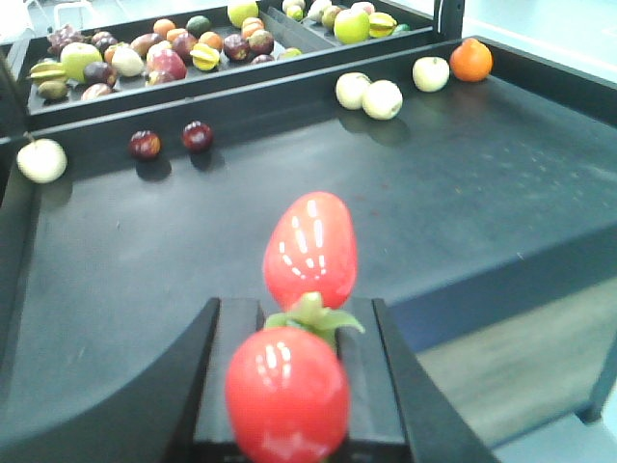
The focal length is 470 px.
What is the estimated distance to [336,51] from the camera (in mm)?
1225

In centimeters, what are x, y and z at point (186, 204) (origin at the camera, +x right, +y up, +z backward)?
(-19.3, 0.9, -83.4)

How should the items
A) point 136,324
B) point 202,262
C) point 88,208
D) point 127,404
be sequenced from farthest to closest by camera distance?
point 88,208 > point 202,262 > point 136,324 > point 127,404

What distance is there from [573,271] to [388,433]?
62.6 cm

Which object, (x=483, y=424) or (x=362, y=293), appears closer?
(x=362, y=293)

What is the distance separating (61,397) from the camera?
0.534 metres

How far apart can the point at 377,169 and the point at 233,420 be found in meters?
0.811

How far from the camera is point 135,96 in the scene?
1103 mm

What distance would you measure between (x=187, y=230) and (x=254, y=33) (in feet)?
2.860

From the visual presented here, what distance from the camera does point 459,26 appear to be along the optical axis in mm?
1213

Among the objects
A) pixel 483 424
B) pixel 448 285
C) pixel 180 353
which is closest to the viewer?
pixel 180 353

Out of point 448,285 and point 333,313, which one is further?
point 448,285

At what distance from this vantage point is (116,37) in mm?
1664

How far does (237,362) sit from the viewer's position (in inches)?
3.38

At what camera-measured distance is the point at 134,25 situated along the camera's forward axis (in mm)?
1677

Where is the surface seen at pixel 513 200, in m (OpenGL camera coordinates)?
(0.341, 0.016, -0.749)

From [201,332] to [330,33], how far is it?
1600mm

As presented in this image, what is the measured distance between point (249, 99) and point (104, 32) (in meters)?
0.772

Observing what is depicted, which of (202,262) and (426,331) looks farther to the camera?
(202,262)

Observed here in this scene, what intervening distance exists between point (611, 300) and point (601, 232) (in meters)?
0.341

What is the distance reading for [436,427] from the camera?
0.252ft

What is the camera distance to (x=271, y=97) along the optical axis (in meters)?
1.104

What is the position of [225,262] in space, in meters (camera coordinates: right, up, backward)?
(-0.105, -0.078, -0.697)
